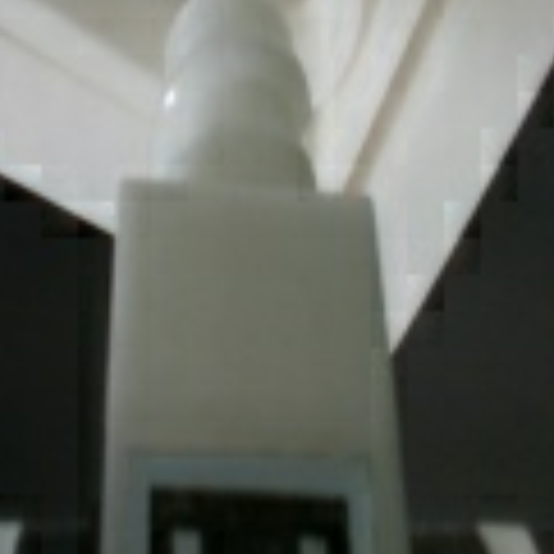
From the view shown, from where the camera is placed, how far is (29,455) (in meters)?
0.228

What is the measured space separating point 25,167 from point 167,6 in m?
0.036

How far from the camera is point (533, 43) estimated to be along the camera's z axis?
144 mm

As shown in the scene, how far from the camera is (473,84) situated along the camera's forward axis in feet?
0.482

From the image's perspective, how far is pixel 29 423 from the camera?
0.223 metres

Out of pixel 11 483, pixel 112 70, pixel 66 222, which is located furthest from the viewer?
pixel 11 483

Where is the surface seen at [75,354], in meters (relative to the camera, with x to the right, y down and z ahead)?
(-0.060, 0.013, 0.211)

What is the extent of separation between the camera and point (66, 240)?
0.192m

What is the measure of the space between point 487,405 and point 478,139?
3.48 inches

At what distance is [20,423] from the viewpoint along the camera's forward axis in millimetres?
222

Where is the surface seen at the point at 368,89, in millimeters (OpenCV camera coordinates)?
(18, -21, 144)

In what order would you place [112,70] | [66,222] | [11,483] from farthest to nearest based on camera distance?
[11,483] → [66,222] → [112,70]

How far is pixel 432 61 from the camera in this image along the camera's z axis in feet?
0.473

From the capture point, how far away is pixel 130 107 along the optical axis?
5.61 inches

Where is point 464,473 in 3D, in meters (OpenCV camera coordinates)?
(0.059, 0.035, 0.243)

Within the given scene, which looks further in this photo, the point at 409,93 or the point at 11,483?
the point at 11,483

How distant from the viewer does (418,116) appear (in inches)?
5.89

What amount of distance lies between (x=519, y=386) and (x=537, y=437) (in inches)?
0.63

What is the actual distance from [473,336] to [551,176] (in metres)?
0.036

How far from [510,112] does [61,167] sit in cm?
9.2

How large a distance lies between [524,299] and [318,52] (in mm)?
93

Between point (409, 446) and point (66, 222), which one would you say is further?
point (409, 446)
